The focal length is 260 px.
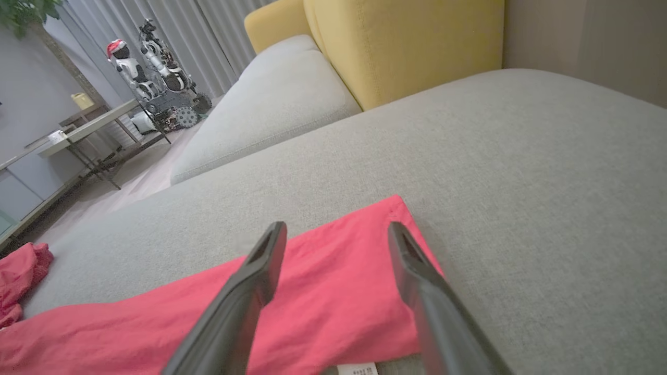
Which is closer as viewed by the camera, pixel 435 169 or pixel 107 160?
pixel 435 169

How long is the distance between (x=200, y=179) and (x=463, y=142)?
436mm

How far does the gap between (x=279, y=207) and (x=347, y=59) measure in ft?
1.818

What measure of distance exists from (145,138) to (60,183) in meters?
1.172

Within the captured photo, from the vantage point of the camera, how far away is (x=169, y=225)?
1.200 ft

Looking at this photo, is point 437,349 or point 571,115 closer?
point 437,349

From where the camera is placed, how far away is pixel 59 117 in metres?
2.379

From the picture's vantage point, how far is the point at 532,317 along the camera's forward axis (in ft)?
0.519

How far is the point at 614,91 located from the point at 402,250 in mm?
408

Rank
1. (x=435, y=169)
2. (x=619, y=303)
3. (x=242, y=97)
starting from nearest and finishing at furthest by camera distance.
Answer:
(x=619, y=303)
(x=435, y=169)
(x=242, y=97)

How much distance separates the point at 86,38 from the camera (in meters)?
2.858

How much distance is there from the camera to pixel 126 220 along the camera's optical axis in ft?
1.457

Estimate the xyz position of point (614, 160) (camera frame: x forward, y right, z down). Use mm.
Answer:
(212, 243, -42)

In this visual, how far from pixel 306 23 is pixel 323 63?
1714 mm

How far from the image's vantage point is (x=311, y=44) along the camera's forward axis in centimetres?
171.8

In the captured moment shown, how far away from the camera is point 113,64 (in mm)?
2825

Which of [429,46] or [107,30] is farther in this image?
[107,30]

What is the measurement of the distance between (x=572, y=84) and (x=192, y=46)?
12.854 feet

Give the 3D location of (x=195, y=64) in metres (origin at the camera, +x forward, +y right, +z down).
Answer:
(3.217, -1.765, -1.838)

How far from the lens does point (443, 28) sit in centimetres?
49.7

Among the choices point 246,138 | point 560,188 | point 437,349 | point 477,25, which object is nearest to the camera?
point 437,349

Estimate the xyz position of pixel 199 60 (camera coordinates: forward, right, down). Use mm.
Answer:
(3196, -1707, -1879)

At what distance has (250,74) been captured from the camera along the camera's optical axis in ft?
4.640
